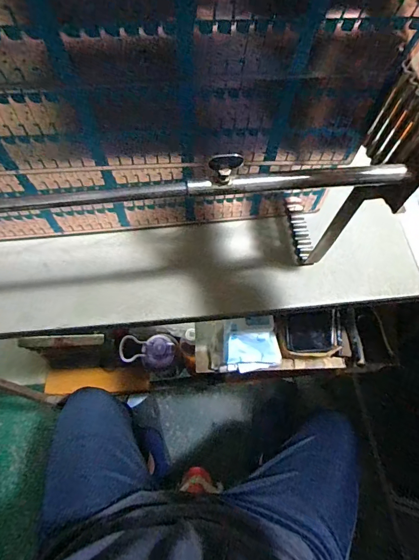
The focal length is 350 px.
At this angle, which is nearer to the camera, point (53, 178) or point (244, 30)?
point (244, 30)

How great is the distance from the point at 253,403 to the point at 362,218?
2.507 feet

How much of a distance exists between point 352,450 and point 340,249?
14.81 inches

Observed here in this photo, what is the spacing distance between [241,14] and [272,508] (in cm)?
60.0

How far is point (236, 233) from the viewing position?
485 millimetres

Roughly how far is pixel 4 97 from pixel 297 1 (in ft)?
0.799

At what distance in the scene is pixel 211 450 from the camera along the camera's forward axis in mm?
1057

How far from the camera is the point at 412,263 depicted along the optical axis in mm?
464

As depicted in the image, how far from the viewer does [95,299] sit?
443 mm

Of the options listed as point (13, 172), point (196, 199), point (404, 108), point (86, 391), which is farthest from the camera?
point (86, 391)

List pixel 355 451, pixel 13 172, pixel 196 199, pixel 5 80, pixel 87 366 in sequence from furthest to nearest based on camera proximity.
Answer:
pixel 87 366 > pixel 355 451 > pixel 196 199 > pixel 13 172 > pixel 5 80

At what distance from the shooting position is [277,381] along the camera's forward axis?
1094 millimetres

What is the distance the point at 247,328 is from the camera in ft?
1.911

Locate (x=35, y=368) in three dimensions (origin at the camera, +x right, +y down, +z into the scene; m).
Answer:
(-0.434, 0.222, 0.879)

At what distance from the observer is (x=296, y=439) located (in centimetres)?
61.5

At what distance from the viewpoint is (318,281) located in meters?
0.455

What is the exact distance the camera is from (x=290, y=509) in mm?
519

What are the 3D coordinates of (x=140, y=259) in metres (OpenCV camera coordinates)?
(-0.092, -0.027, 0.469)

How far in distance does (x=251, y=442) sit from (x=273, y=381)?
7.72 inches

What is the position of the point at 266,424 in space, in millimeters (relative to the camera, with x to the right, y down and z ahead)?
(176, 449, 1089)

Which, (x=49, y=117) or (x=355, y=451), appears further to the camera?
(x=355, y=451)

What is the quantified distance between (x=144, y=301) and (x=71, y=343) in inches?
15.13
